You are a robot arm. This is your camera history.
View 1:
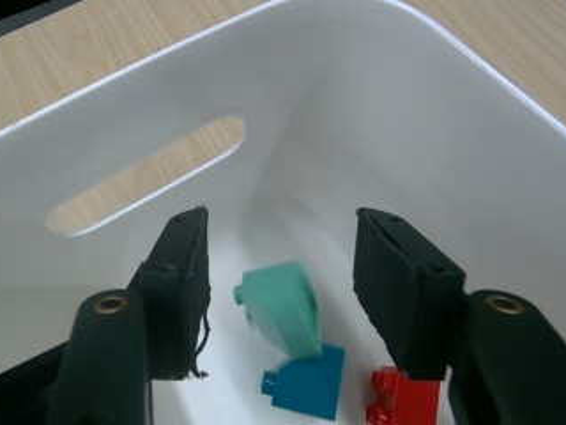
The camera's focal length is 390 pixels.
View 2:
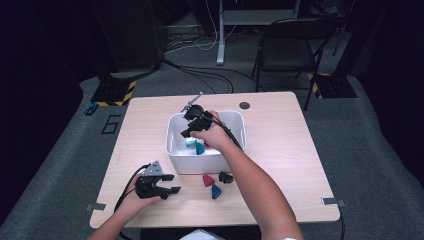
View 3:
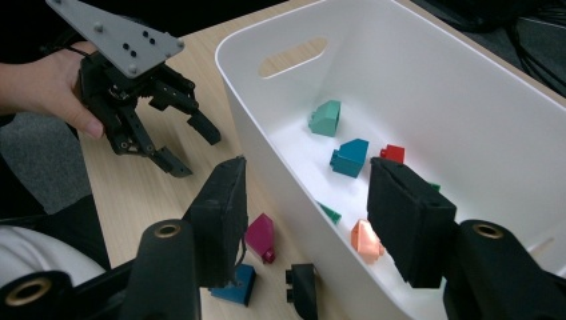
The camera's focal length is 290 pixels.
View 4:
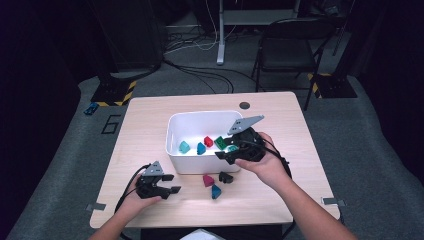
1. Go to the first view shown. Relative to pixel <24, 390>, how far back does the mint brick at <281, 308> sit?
11.5 centimeters
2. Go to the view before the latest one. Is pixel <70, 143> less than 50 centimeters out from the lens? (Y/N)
N
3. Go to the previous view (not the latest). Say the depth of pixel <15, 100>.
27.1 centimeters
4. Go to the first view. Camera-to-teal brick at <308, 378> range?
17.7 centimeters
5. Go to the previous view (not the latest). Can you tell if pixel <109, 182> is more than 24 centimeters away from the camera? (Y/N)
Y
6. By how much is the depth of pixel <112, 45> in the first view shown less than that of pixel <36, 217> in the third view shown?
10.3 centimeters
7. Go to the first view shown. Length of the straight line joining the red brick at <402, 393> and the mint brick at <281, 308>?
6.5 centimeters
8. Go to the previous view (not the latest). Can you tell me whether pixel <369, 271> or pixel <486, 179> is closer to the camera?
pixel <369, 271>
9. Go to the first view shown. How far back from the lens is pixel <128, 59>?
29.5 centimeters
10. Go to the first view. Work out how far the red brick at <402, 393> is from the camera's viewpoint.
17.5 centimeters
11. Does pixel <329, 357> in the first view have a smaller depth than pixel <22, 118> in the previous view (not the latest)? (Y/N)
Y
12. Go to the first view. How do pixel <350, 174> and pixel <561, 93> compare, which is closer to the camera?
pixel <350, 174>
